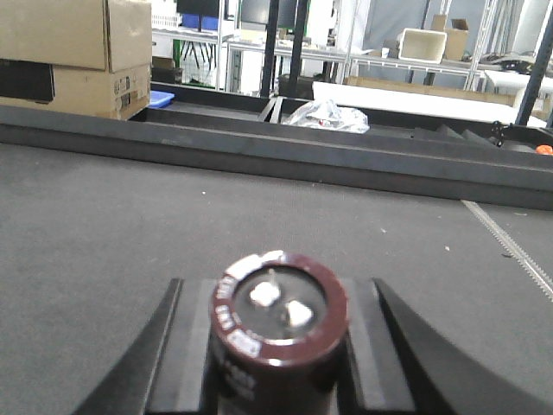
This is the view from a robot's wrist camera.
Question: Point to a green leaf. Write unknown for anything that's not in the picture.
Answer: unknown

